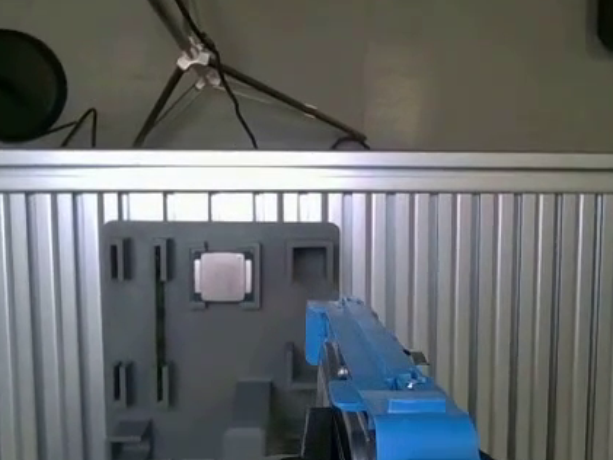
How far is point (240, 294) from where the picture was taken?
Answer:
503 millimetres
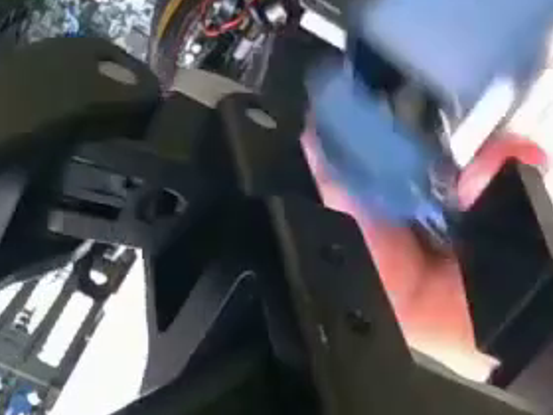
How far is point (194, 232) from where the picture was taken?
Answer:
112 millimetres
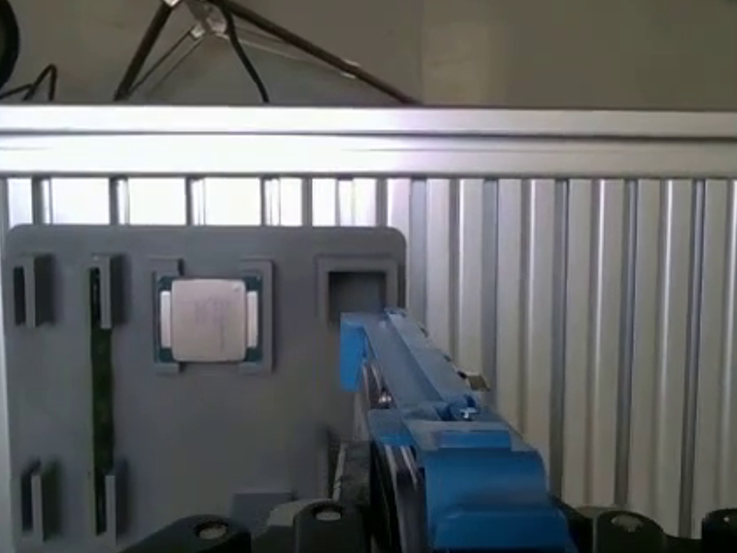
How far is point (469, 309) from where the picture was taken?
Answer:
385 millimetres
